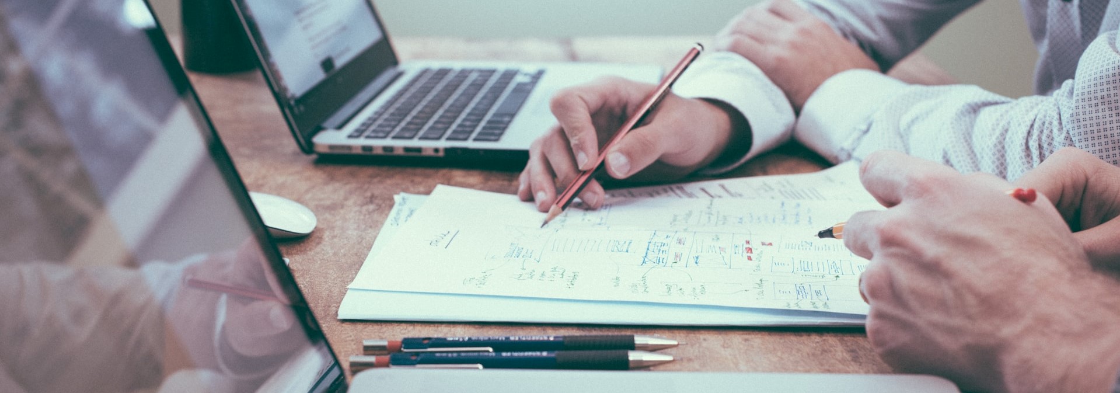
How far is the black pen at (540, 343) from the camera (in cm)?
40.3
